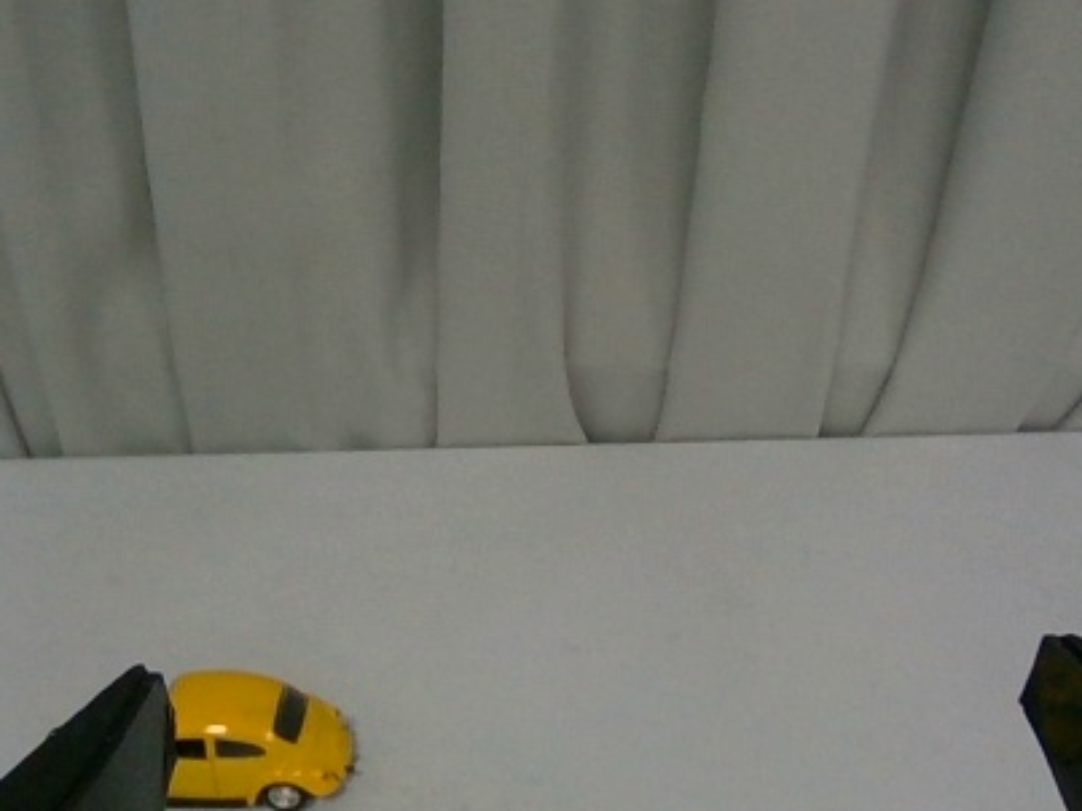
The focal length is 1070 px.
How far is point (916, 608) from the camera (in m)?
0.496
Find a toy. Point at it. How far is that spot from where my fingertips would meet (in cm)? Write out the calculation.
Where the fingertips would meet: pixel (552, 674), depth ≈ 10.0 cm
Toy: pixel (256, 742), depth ≈ 36.0 cm
Ahead = object depth - fingertip depth = 36.0 - 10.0 = 26.0 cm
Right of the fingertips ≈ -7.9 cm
Down from the fingertips ≈ 8.1 cm
Straight-line distance = √(ahead² + right² + down²) = √(26.0² + (-7.9)² + 8.1²) = 28.4 cm
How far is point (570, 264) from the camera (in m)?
0.509
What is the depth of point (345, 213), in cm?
48.3
